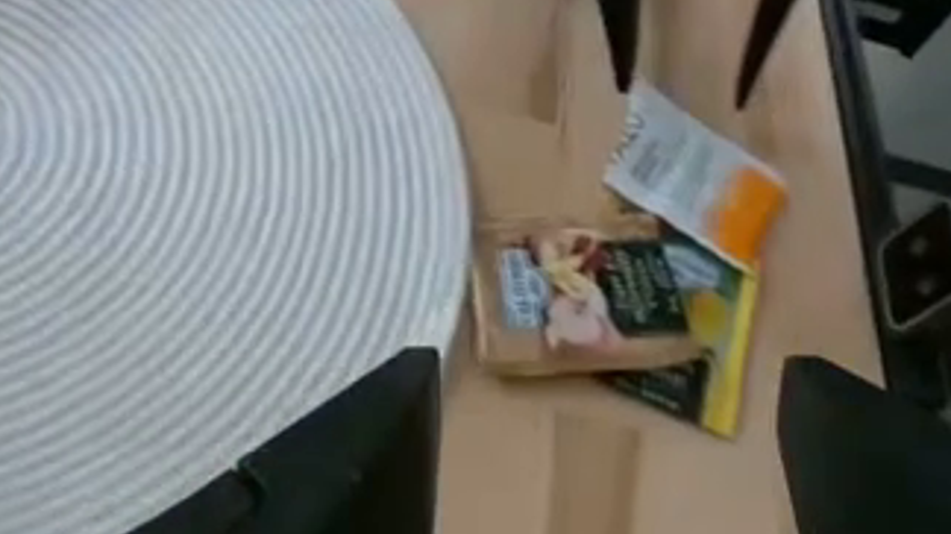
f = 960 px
Q1. How wide is the orange-and-white packet where the fingers would close on it?
A1. 7.0 centimetres

